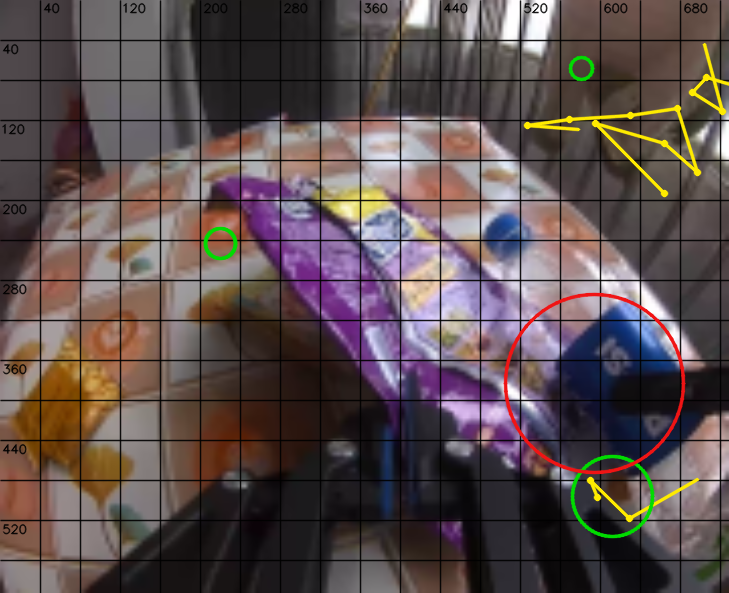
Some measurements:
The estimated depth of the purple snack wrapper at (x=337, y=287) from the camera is 11.5 centimetres.
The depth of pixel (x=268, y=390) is 16.8 centimetres.
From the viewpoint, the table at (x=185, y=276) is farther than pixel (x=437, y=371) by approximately 9.5 centimetres.
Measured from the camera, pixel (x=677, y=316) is 51.6 centimetres away.
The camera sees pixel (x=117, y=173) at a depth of 36.5 centimetres.
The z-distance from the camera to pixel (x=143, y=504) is 11.7 centimetres.
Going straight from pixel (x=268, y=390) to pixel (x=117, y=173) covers 43.4 centimetres.
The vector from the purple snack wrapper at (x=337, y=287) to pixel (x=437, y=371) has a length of 5.3 centimetres.
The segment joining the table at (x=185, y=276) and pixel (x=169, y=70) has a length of 91.7 centimetres.
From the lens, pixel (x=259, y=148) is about 37.3 centimetres away.
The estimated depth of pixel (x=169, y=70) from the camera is 69.1 centimetres.
